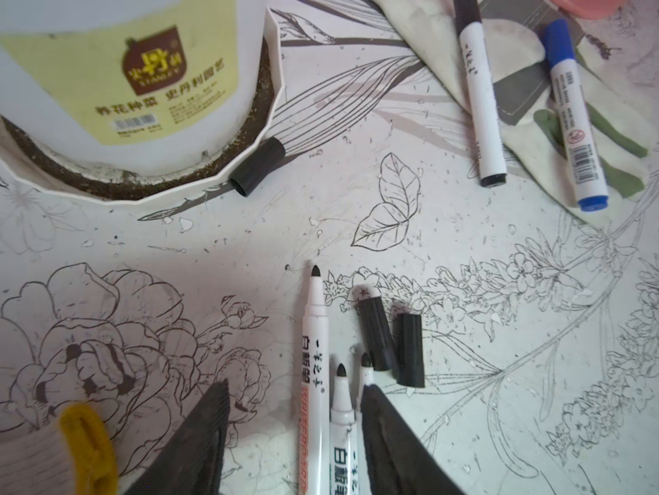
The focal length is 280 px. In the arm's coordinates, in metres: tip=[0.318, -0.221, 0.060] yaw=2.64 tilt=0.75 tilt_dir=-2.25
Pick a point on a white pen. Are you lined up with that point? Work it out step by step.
White pen: pixel (314, 408)
Going straight down, the gripper lands at: (276, 376)
Offset right in the picture ≈ 0.017 m
Offset up in the picture ≈ -0.011 m
Picture right, in the arm's axes = (cos(yaw), sin(yaw)) = (cos(2.64), sin(2.64)) = (-0.877, 0.481)
Picture up, in the arm's axes = (-sin(yaw), cos(yaw)) = (-0.481, -0.877)
Move = offset right · picture right + offset up · picture up = 0.017 · (-0.877, 0.481) + (-0.011) · (-0.481, -0.877) = (-0.010, 0.018) m
Goal = tip + move = (0.318, -0.221) + (-0.010, 0.018) = (0.308, -0.203) m
Distance to move = √((-0.010)² + 0.018²) = 0.021 m
Lined up (within 0.02 m)? 0.021 ≥ 0.02, so no
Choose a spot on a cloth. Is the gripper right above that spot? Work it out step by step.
Cloth: pixel (421, 19)
Going straight down, the gripper lands at: (276, 376)
Offset right in the picture ≈ 0.103 m
Offset up in the picture ≈ 0.223 m
Picture right, in the arm's axes = (cos(yaw), sin(yaw)) = (cos(2.64), sin(2.64)) = (-0.877, 0.481)
Picture up, in the arm's axes = (-sin(yaw), cos(yaw)) = (-0.481, -0.877)
Move = offset right · picture right + offset up · picture up = 0.103 · (-0.877, 0.481) + 0.223 · (-0.481, -0.877) = (-0.198, -0.146) m
Goal = tip + move = (0.318, -0.221) + (-0.198, -0.146) = (0.120, -0.367) m
Distance to move = √((-0.198)² + (-0.146)²) = 0.246 m
Lined up (within 0.02 m)? 0.246 ≥ 0.02, so no
